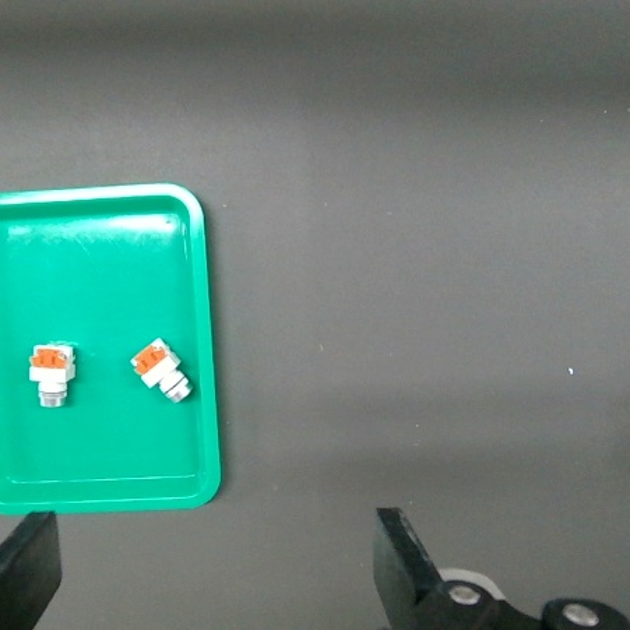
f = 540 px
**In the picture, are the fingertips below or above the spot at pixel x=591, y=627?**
above

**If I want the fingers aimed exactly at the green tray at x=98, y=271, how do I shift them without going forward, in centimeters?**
15.1 cm to the left, 9.9 cm up

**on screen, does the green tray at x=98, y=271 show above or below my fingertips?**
above

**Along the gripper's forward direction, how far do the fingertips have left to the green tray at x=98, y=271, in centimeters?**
41.0 cm

